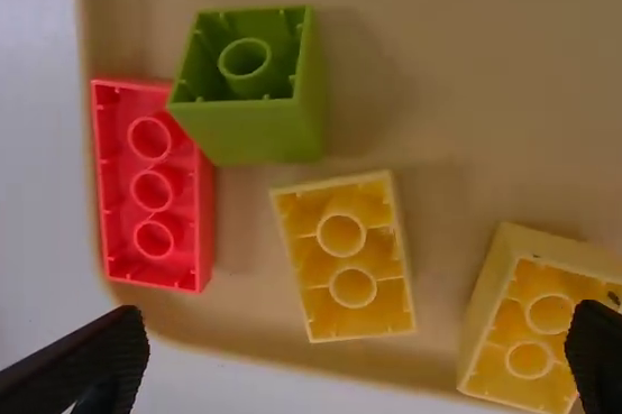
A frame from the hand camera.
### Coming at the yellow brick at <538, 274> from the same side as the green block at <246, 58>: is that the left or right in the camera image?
left

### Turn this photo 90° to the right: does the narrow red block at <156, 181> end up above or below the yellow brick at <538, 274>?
above

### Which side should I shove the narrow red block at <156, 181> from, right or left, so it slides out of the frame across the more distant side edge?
left

